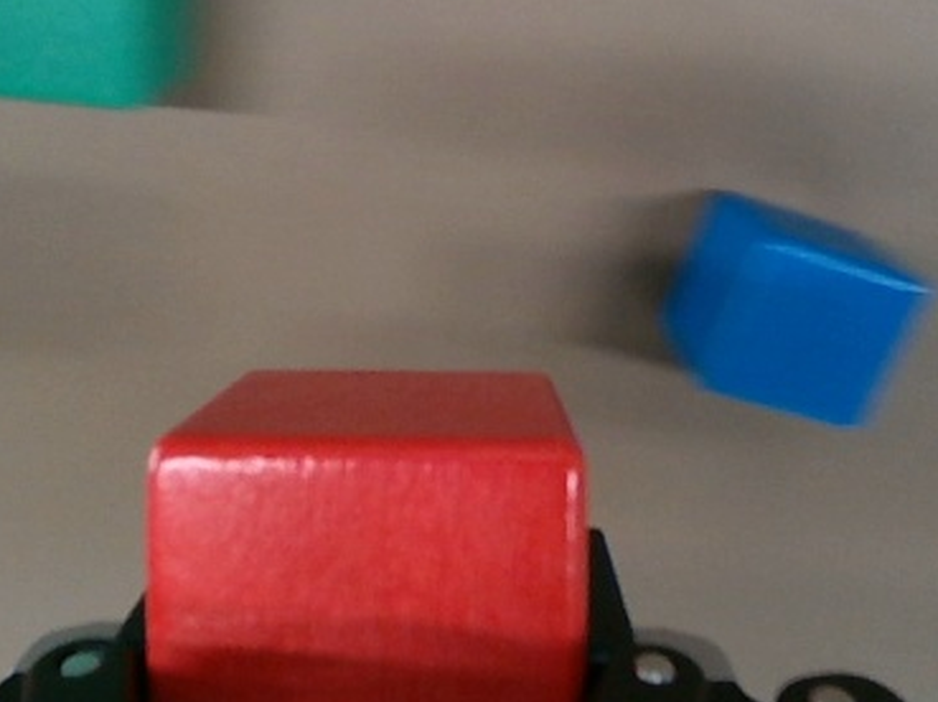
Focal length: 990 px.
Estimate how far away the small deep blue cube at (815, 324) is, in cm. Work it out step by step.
Actual size ≈ 7.1 cm
Edges: (675, 273), (897, 354)
Apparent size = √((897 - 675)² + (354 - 273)²) = 236 px
Depth = focal length · actual size / apparent size = 990 · 7.1 / 236 = 29.8 cm
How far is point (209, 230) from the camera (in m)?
0.314
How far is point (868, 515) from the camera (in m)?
0.354
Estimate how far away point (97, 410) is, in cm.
33.1
